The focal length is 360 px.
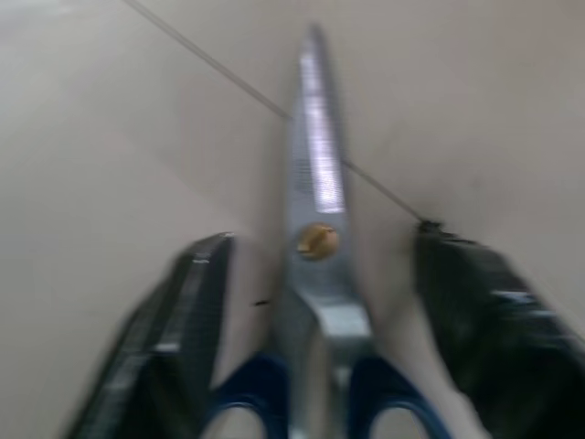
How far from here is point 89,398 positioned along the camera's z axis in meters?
0.06

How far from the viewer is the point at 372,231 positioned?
10.1 centimetres

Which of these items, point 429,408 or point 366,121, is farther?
point 366,121

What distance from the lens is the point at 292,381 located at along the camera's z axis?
0.294 ft

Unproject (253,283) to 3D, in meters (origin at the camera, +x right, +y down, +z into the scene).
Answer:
(-0.009, 0.018, 0.099)

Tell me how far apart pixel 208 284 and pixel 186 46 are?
3.02 inches

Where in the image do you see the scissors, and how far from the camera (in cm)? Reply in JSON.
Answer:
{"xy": [315, 229], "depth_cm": 9.6}

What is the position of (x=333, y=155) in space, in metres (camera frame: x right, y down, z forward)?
(0.013, -0.017, 0.100)

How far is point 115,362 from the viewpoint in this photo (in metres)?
0.06

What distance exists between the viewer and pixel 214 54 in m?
0.11

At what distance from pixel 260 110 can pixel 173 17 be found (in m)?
0.04

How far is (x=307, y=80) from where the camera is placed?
0.344 feet

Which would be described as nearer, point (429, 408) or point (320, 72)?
point (429, 408)

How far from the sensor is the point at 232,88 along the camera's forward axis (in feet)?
0.35

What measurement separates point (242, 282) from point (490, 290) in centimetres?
6.0

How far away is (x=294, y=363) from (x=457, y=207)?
0.200 feet

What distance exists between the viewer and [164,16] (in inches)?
4.44
